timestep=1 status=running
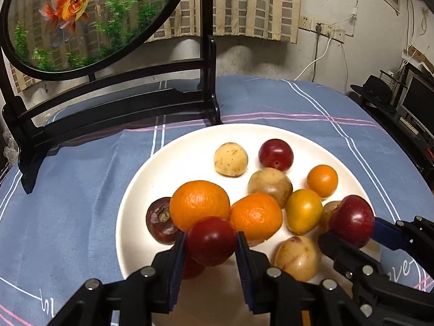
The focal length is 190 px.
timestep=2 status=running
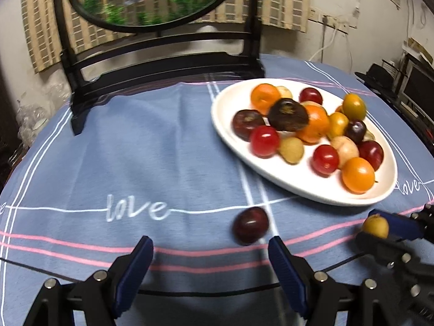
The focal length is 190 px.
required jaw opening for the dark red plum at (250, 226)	3.0 cm
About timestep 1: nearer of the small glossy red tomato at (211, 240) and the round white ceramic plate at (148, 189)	the small glossy red tomato
